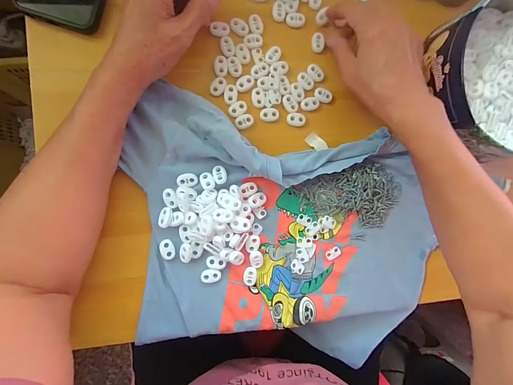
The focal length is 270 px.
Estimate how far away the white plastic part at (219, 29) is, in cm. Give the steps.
Opposite edges: (209, 29), (230, 29)
Real size ≈ 2.4 cm
Size in the image = 230 - 209 = 21 px
Depth = focal length * real size / size in the image = 270 * 2.4 / 21 = 30.9 cm
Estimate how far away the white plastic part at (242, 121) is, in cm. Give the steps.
Opposite edges: (235, 126), (253, 117)
Real size ≈ 2.3 cm
Size in the image = sqrt((253 - 235)^2 + (126 - 117)^2) = 20 px
Depth = focal length * real size / size in the image = 270 * 2.3 / 20 = 31.1 cm
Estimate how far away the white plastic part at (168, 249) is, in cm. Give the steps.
Opposite edges: (167, 239), (167, 260)
Real size ≈ 2.4 cm
Size in the image = 260 - 239 = 21 px
Depth = focal length * real size / size in the image = 270 * 2.4 / 21 = 30.9 cm
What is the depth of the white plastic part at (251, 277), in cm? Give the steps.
Opposite edges: (250, 266), (250, 286)
Real size ≈ 2.4 cm
Size in the image = 286 - 266 = 20 px
Depth = focal length * real size / size in the image = 270 * 2.4 / 20 = 32.4 cm
